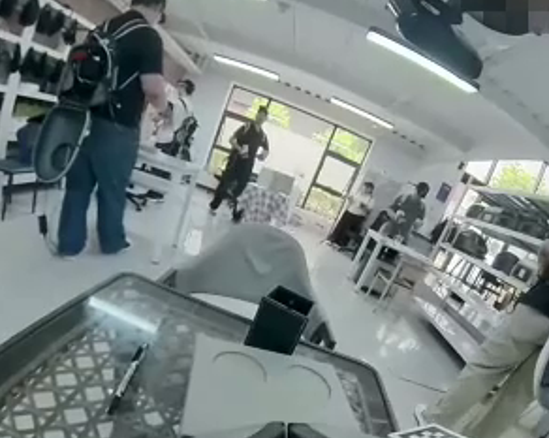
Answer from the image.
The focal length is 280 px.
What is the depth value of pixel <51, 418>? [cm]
I'd estimate 23.0 cm.

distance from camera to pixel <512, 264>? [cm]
About 224.4 cm.

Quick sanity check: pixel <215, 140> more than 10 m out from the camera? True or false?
False.

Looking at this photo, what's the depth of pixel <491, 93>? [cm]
Maybe 264.8 cm.

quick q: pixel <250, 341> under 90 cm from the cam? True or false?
True.

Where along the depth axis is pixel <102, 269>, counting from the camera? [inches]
Approximately 69.2 in.

